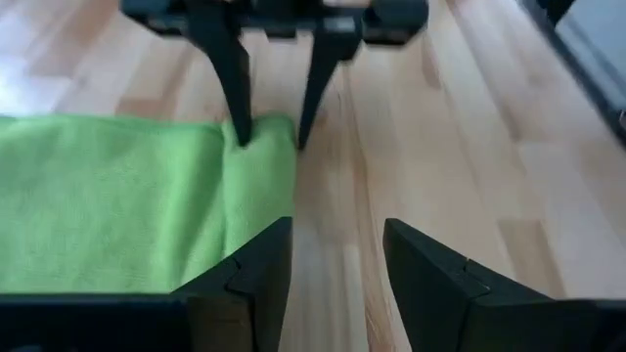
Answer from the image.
How far are the pincers' tips from the green towel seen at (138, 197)? Use inches.
Answer:
~5.8 inches.
